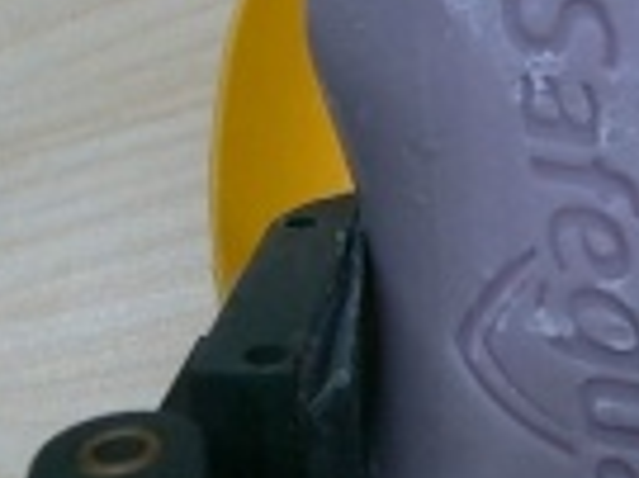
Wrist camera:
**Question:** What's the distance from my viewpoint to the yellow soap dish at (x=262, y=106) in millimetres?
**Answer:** 157

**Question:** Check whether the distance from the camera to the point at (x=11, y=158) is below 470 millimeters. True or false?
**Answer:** true

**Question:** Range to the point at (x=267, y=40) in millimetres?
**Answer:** 158

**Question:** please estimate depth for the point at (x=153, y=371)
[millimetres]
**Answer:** 197

